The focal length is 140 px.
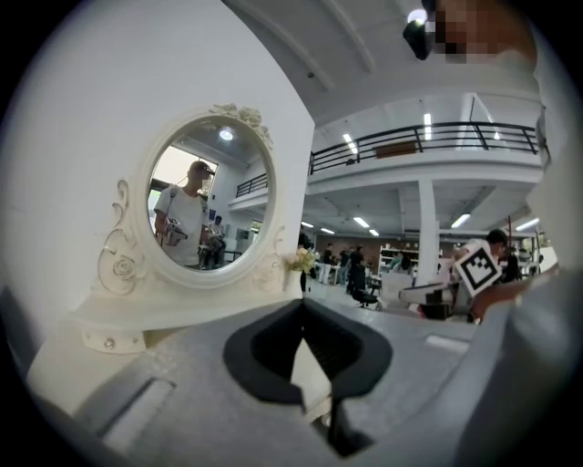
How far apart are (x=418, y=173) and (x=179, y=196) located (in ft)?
9.294

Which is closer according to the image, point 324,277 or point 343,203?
point 343,203

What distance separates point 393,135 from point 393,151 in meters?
0.485

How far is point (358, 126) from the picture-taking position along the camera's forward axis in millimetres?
3730

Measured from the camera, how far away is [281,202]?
617 millimetres

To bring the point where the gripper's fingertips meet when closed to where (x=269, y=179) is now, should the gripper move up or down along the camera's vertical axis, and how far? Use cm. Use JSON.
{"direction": "up", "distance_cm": 29.2}

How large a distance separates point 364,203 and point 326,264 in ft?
8.330

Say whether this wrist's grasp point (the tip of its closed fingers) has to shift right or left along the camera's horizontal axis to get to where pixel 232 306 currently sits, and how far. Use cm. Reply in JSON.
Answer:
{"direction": "left", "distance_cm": 22.6}

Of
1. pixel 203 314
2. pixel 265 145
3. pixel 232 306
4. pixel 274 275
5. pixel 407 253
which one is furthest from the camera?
pixel 407 253

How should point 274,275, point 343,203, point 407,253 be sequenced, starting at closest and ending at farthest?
1. point 274,275
2. point 343,203
3. point 407,253

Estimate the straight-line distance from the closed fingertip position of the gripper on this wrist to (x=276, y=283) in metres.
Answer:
0.564

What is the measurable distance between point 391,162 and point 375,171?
1.020 ft

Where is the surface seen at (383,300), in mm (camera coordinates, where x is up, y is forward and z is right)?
(-867, 1454, 1103)

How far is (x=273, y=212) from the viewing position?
1.928ft

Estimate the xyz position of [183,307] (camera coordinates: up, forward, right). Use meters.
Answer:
(-0.226, 0.310, -0.334)

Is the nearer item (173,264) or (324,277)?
(173,264)

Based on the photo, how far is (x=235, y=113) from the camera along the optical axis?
40.1cm

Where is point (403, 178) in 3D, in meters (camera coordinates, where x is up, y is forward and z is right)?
(0.886, 1.867, 1.775)

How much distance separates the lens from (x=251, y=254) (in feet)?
1.720

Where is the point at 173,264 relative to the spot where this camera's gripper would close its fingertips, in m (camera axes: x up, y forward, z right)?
(-0.046, 0.216, -0.374)

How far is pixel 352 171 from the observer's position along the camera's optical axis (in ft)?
7.884

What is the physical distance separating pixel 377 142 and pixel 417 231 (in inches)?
172.11

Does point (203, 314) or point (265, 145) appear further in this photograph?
point (265, 145)

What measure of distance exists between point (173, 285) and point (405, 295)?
594 millimetres

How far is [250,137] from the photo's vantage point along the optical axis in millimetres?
497

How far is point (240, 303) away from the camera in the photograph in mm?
453
